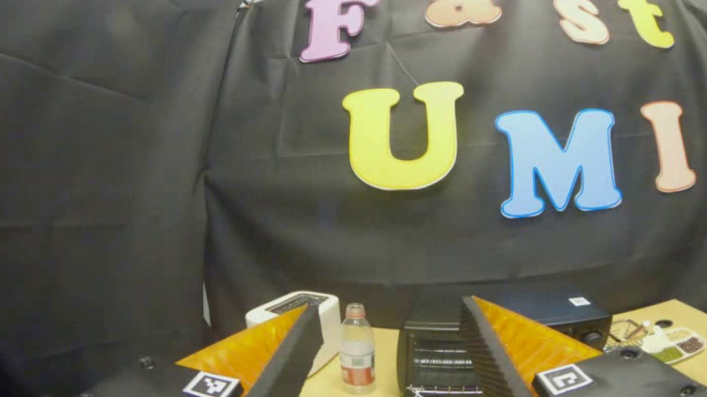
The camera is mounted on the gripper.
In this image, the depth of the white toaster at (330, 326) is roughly 0.679 metres.
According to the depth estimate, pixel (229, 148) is 0.981 metres from the camera.
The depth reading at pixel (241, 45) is 1.068 metres.
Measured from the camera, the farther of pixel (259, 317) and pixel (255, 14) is pixel (255, 14).
